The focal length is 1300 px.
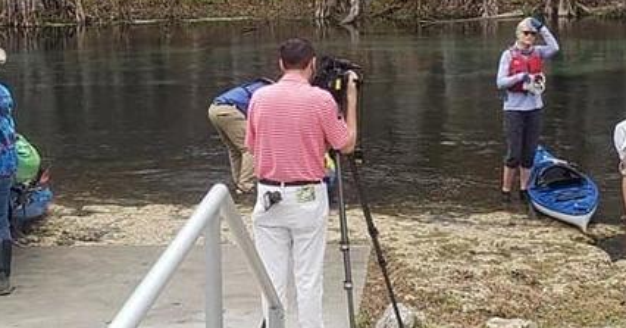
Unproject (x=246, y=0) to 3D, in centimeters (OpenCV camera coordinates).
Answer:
(-214, -523, 4187)

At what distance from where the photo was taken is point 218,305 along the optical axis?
407 centimetres

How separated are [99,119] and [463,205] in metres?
8.15

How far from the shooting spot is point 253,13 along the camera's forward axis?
40480 millimetres

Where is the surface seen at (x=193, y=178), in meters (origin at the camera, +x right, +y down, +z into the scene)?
(-1.26, 0.15, 13.66)

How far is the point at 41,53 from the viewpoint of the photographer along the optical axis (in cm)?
2995

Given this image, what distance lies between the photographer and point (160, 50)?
3010cm

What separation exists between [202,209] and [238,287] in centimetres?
410

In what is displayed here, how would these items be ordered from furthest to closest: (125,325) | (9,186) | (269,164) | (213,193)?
(9,186)
(269,164)
(213,193)
(125,325)

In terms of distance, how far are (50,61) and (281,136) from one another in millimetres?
23005

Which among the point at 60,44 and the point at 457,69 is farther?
the point at 60,44

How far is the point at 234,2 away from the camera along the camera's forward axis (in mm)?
41911

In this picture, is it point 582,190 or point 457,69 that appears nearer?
point 582,190

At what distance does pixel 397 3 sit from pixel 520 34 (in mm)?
27543

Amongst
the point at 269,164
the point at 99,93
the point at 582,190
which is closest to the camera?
the point at 269,164

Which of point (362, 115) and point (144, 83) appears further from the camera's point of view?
point (144, 83)

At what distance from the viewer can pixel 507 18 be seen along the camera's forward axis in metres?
36.3

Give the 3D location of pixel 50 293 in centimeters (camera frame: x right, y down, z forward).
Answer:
(-161, 79, 800)

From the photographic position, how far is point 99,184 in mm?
13463

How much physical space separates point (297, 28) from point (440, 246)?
26.7 metres

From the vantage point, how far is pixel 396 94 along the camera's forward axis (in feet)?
67.5

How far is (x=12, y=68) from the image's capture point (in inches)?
1047

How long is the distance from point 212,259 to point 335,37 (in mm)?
28605
